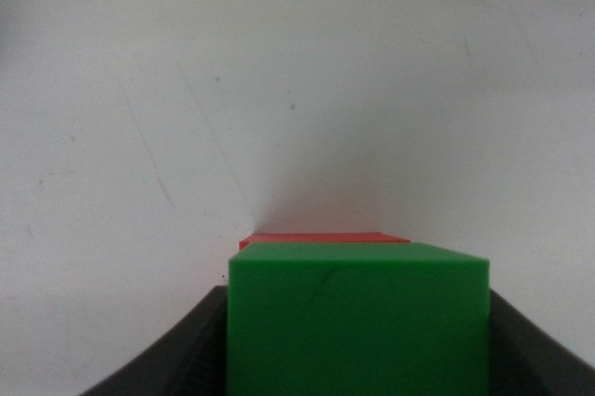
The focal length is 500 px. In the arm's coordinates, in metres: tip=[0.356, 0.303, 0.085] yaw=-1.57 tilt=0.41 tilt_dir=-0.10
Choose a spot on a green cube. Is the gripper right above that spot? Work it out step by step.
Green cube: pixel (358, 319)
Going straight down, the gripper lands at: (346, 329)
Gap right in the image ~ 0.000 m
Gap up in the image ~ 0.006 m
Image right, in the arm's axes = (cos(yaw), sin(yaw)) = (cos(-1.57), sin(-1.57)) = (0.001, -1.000)
Image up, in the arm's axes = (-sin(yaw), cos(yaw)) = (1.000, 0.001)
Move = gap right * image right + gap up * image up = 0.000 * (0.001, -1.000) + 0.006 * (1.000, 0.001) = (0.006, 0.000) m
Target = tip + move = (0.356, 0.303) + (0.006, 0.000) = (0.362, 0.303) m
Length of the move = sqrt(0.006**2 + 0.000**2) = 0.006 m
Lined up (within 0.02 m)? 0.006 < 0.02, so yes
